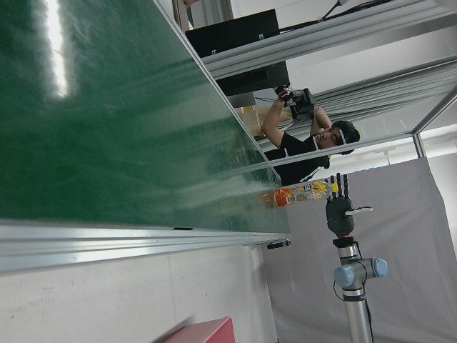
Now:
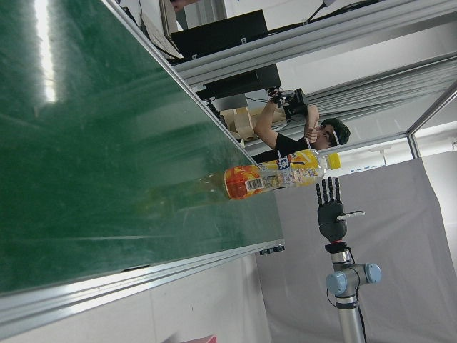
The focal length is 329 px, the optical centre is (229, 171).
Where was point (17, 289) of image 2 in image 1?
[109, 225]
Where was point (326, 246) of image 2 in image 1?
[334, 241]
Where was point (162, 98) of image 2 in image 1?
[194, 86]
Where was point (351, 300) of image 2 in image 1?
[358, 293]
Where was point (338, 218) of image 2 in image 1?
[345, 213]
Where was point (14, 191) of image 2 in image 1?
[104, 145]
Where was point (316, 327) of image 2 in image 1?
[321, 322]
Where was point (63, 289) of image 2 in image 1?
[137, 234]
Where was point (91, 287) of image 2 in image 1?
[154, 237]
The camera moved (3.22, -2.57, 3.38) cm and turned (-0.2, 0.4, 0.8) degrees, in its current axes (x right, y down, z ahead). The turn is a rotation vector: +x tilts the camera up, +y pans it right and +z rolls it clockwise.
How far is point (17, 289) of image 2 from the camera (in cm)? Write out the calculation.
In image 1: (109, 225)
Lens distortion: small
Corrected for the turn = (109, 225) rotated by (0.2, -0.4, -0.8) degrees = (107, 226)
Parallax in x = 107 - 17 = 90 px
Pixels from centre = 107 - 229 = -122 px
Depth = (focal length * move right - pixels from centre * move ahead) / parallax = (329 * 3.22 - (-122) * 3.38) / 90 = (1059.38 - (-412.36)) / 90 = 1471.74 / 90 = 16.4 cm
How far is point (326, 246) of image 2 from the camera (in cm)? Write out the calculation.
In image 1: (334, 241)
Lens distortion: small
Corrected for the turn = (334, 241) rotated by (0.2, -0.4, -0.8) degrees = (332, 238)
Parallax in y = 238 - 246 = -8 px, too small to triangulate
Depth ~ 133.8 cm
